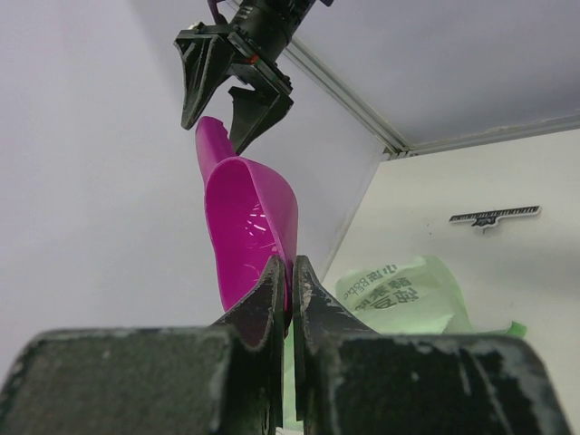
Prompt: Point 180,159 or point 244,223, which one's closer?
Response: Point 244,223 is the nearer one.

Prompt: Depth of point 388,321 from the viewer? No need to be exact.
Response: The camera is 32 centimeters from point 388,321.

Prompt: Pick the nearer of point 156,353 and point 171,87.
Response: Point 156,353 is the nearer one.

Prompt: Find the depth of point 290,45. No need to be exact.
Response: Depth: 78 centimeters.

Prompt: how far away is point 156,353 from point 24,285
No need to be exact.
Response: roughly 72 centimeters

